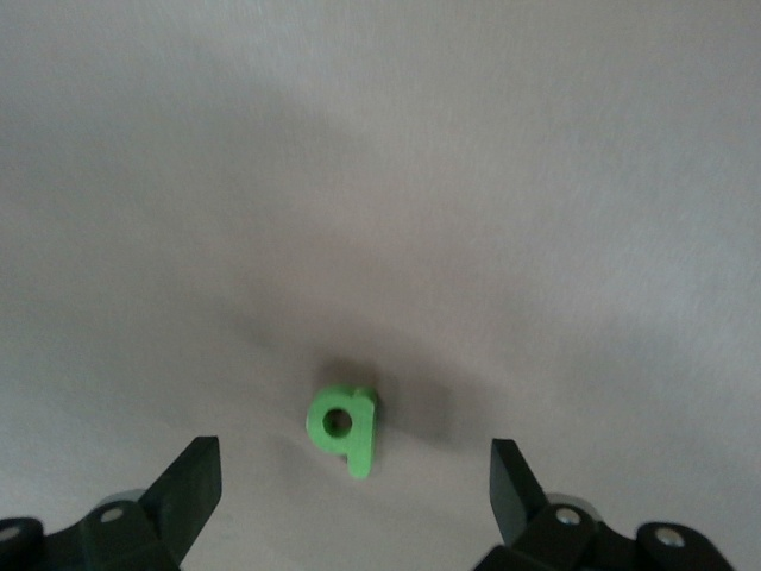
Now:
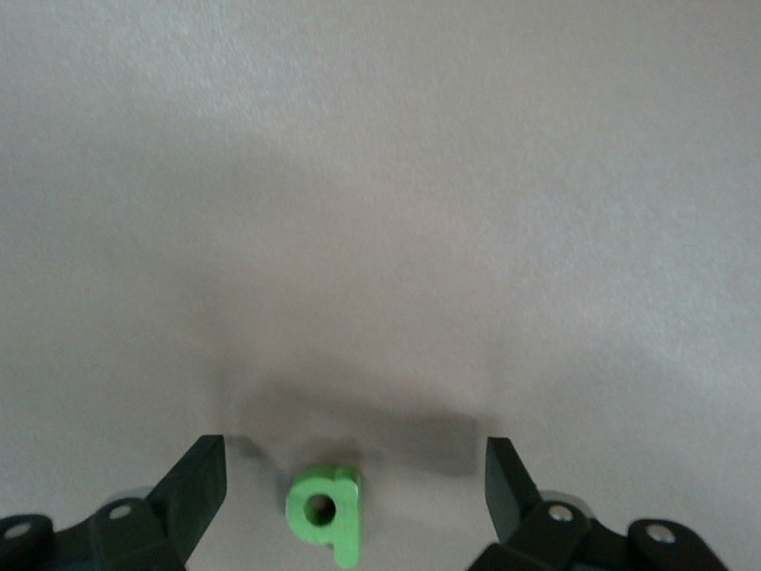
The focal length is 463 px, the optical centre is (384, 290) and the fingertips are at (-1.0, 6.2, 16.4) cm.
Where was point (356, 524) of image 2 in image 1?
[369, 439]
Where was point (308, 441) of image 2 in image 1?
[331, 361]
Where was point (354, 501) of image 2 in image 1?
[370, 418]
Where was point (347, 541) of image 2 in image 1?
[361, 455]
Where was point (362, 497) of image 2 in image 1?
[377, 416]
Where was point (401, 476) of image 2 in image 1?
[415, 407]
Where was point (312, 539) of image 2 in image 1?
[328, 449]
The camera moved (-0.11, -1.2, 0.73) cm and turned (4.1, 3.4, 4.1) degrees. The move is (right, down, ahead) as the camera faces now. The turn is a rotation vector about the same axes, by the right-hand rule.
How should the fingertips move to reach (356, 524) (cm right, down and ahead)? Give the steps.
Match in image 1: (369, 439)
Lens distortion: small
With the camera's turn undone = (369, 439) rotated by (-4.1, -3.4, -4.1) degrees = (353, 479)
Shift in y = 479 − 524 = -45 px
Pixels from centre = 479 − 290 = 189 px
Depth = (focal length × move down − pixels from centre × move ahead) ÷ shift = (463 × (-1.2) − 189 × 0.73) ÷ (-45) = (-555.6 − 137.97) ÷ (-45) = -693.57 ÷ (-45) = 15.4 cm
Right of the camera = (x − centre x) × depth ÷ focal length = (356 − 384) × 15.4 ÷ 463 = -0.9 cm
Down from the camera = (y − centre y) × depth ÷ focal length = (524 − 290) × 15.4 ÷ 463 = 7.8 cm
From the fingertips = (right, down, depth) − fingertips = (-0.9, 7.8, 15.4) − (-1.0, 6.2, 16.4) = (0.1, 1.6, -1.0) cm
Would closing now pinch that exact spot? maybe
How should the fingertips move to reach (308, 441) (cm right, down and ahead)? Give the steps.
Match in image 1: (331, 361)
Lens distortion: small
With the camera's turn undone = (331, 361) rotated by (-4.1, -3.4, -4.1) degrees = (309, 401)
Shift in y = 401 − 441 = -40 px
Pixels from centre = 401 − 290 = 111 px
Depth = (focal length × move down − pixels from centre × move ahead) ÷ shift = (463 × (-1.2) − 111 × 0.73) ÷ (-40) = (-555.6 − 81.03) ÷ (-40) = -636.63 ÷ (-40) = 15.9 cm
Right of the camera = (x − centre x) × depth ÷ focal length = (308 − 384) × 15.9 ÷ 463 = -2.6 cm
Down from the camera = (y − centre y) × depth ÷ focal length = (441 − 290) × 15.9 ÷ 463 = 5.2 cm
From the fingertips = (right, down, depth) − fingertips = (-2.6, 5.2, 15.9) − (-1.0, 6.2, 16.4) = (-1.6, -1.0, -0.5) cm
Would closing now pinch that exact spot? maybe
